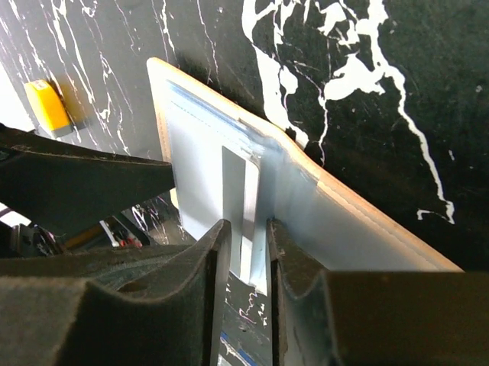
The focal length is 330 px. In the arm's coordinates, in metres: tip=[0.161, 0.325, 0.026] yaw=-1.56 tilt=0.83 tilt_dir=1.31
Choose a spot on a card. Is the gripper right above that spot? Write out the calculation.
Card: pixel (232, 187)
Going straight down, the gripper lands at: (247, 224)
Error right in the image ≈ -0.010 m
Error up in the image ≈ 0.016 m
Image right, in the arm's axes = (cos(yaw), sin(yaw)) = (cos(-1.56), sin(-1.56)) = (0.011, -1.000)
Image up, in the arm's axes = (-sin(yaw), cos(yaw)) = (1.000, 0.011)
Move = error right × image right + error up × image up = -0.010 × (0.011, -1.000) + 0.016 × (1.000, 0.011) = (0.016, 0.010) m
Target = tip + move = (0.161, 0.325) + (0.016, 0.010) = (0.177, 0.335) m
Distance to move = √(0.016² + 0.010²) = 0.019 m
Lined up (within 0.02 m)? 0.019 < 0.02, so yes
